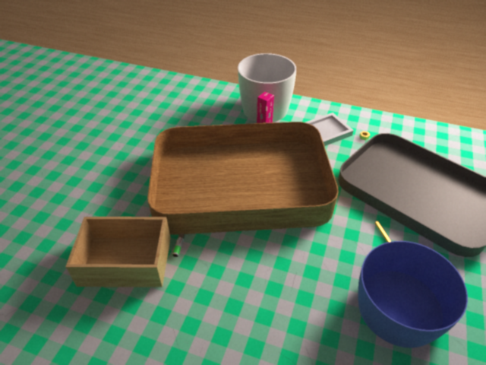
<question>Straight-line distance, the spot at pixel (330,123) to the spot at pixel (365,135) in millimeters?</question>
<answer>86 millimeters</answer>
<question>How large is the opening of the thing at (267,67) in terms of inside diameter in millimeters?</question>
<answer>126 millimeters</answer>
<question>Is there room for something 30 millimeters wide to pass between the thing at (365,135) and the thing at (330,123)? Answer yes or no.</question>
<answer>No</answer>
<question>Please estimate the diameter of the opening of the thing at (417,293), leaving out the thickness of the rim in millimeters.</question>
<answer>141 millimeters</answer>
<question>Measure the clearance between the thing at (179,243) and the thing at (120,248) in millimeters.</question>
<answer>9 millimeters</answer>
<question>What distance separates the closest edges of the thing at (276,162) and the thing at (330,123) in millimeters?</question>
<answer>15 millimeters</answer>
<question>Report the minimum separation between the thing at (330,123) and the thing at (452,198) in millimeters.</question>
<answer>49 millimeters</answer>
